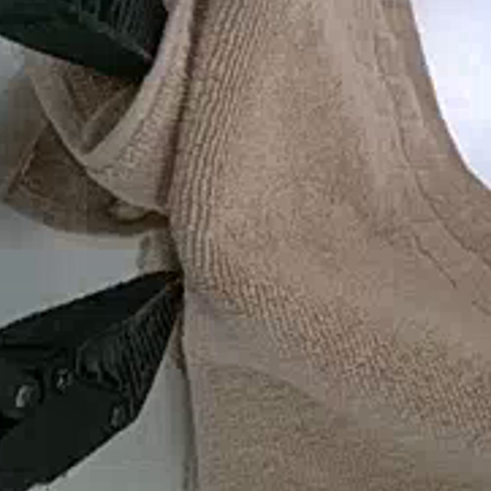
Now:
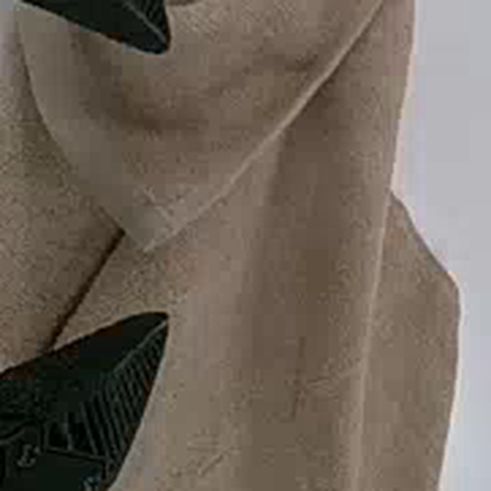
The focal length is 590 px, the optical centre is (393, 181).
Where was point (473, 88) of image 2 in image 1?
out of view
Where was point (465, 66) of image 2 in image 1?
out of view
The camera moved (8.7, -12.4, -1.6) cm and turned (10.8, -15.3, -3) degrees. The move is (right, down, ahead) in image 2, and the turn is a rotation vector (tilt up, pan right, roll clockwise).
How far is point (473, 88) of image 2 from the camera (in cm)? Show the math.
Match in image 1: out of view, so can't triangulate
Depth by eye ≈ 41.4 cm
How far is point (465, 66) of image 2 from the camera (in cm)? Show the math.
Match in image 1: out of view, so can't triangulate
Depth by eye ≈ 40.7 cm
